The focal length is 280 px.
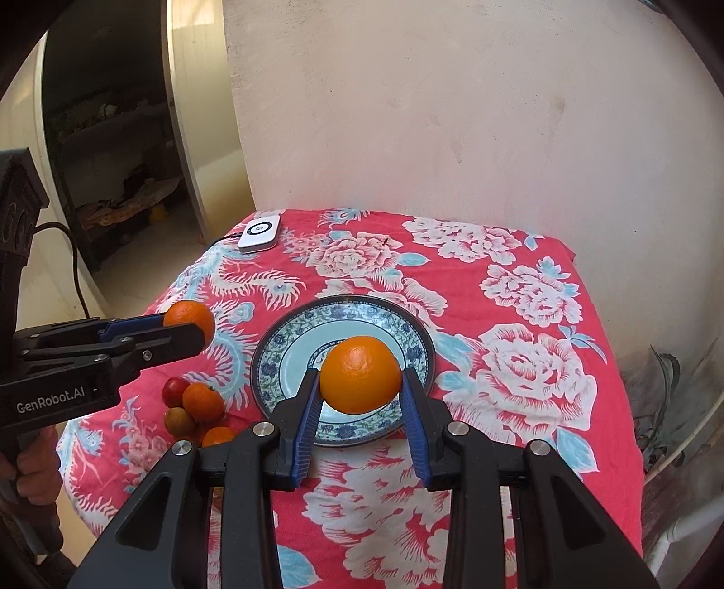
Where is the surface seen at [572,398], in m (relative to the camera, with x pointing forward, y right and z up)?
(0.174, 0.175, -0.078)

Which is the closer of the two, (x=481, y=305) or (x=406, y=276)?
(x=481, y=305)

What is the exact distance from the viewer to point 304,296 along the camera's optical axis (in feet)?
0.977

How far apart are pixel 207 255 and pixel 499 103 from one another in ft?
1.619

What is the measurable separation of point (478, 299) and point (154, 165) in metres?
3.384

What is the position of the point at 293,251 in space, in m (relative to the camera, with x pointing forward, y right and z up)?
(0.376, -0.097, 0.075)

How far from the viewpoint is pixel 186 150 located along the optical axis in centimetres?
107.0

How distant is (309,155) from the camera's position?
0.404 meters

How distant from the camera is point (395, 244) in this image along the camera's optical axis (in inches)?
14.58

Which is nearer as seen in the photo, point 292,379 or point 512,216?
point 292,379

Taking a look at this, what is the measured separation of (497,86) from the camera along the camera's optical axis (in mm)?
256

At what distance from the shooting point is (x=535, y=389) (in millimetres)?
189

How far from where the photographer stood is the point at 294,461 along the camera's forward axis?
0.229ft

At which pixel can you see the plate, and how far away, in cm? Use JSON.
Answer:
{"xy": [281, 335], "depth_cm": 24.4}

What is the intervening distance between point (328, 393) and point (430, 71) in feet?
1.317

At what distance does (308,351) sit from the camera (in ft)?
0.775

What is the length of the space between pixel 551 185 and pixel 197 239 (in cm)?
207.5

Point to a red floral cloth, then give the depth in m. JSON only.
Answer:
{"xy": [521, 363], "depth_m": 0.204}

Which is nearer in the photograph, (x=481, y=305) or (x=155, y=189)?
(x=481, y=305)
